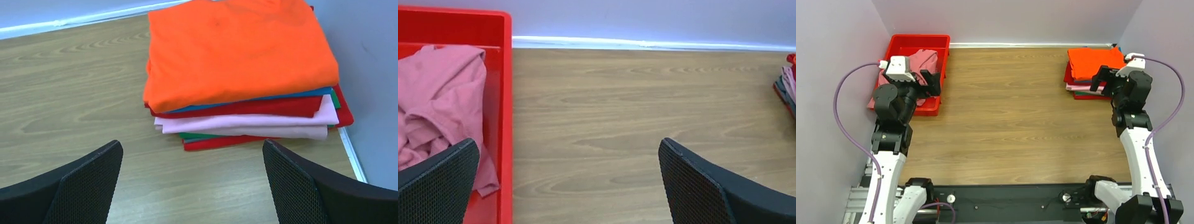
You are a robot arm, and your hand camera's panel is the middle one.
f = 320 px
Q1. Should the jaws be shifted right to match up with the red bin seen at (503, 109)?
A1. no

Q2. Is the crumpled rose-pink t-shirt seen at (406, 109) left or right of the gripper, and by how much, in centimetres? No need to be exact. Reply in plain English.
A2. Measured sideways from the fingers, the position of the crumpled rose-pink t-shirt seen at (406, 109) is 22 centimetres to the left.

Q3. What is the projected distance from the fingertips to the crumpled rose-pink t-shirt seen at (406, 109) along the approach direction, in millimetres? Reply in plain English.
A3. Counting only the direction the gripper points, the crumpled rose-pink t-shirt seen at (406, 109) is ahead of the jaw tips by 177 millimetres.

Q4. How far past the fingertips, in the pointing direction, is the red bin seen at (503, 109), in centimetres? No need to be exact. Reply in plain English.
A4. Depth-wise, along the approach, the red bin seen at (503, 109) lies in front of the fingers by 21 centimetres.

